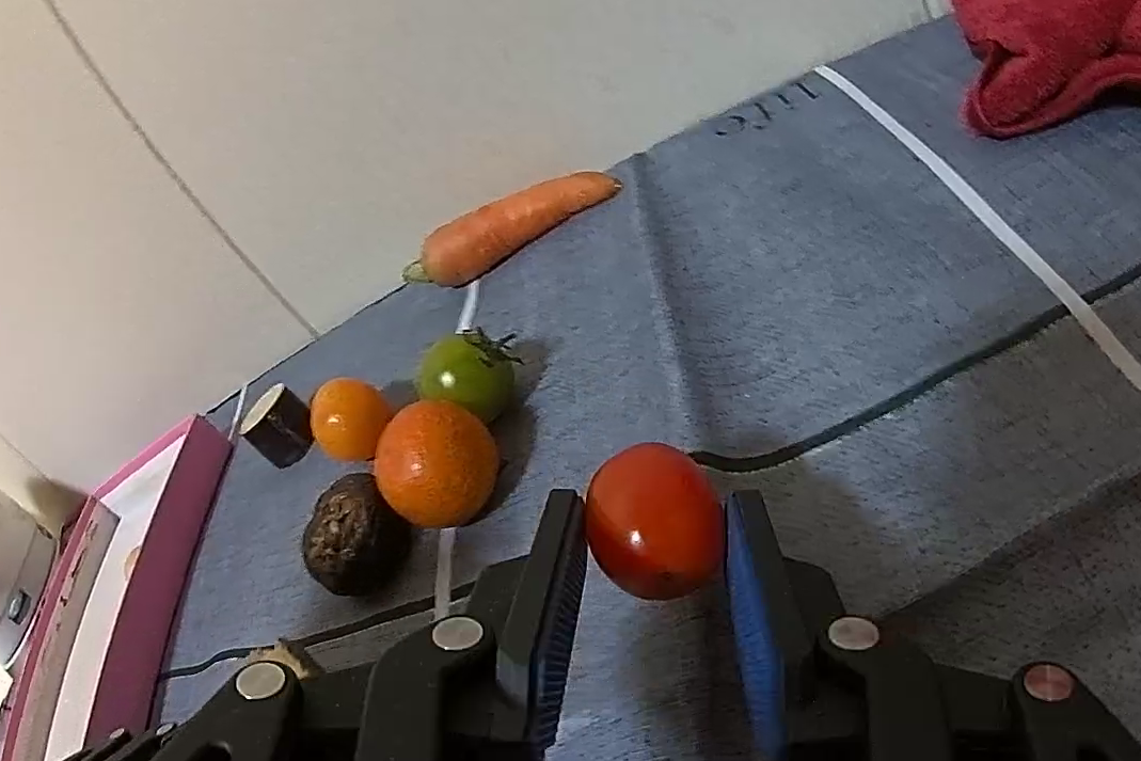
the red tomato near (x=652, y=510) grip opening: 0.025 m
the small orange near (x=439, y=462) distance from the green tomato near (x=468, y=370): 0.037 m
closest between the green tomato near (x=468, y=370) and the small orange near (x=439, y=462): the small orange
